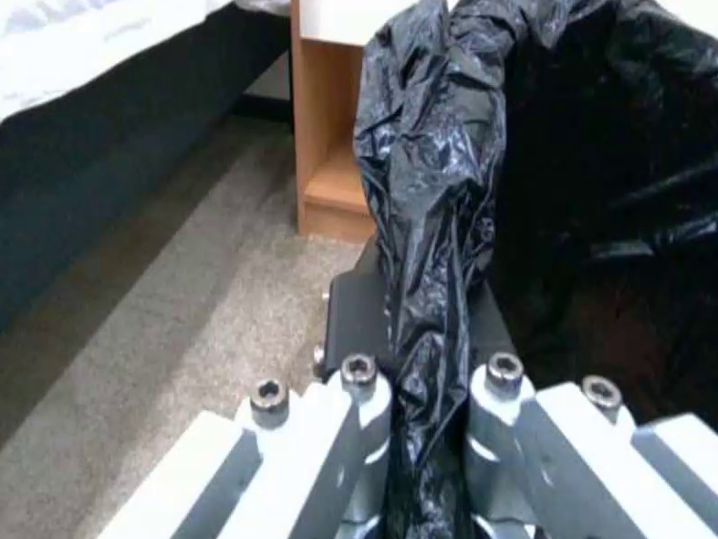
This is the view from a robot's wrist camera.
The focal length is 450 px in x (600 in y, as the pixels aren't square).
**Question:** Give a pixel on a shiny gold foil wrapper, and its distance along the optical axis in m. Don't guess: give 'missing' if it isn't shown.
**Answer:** missing

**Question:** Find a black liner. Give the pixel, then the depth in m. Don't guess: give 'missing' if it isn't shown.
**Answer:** [434, 214], 0.10 meters

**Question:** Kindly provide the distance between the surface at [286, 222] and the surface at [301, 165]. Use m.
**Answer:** Approximately 0.11 meters

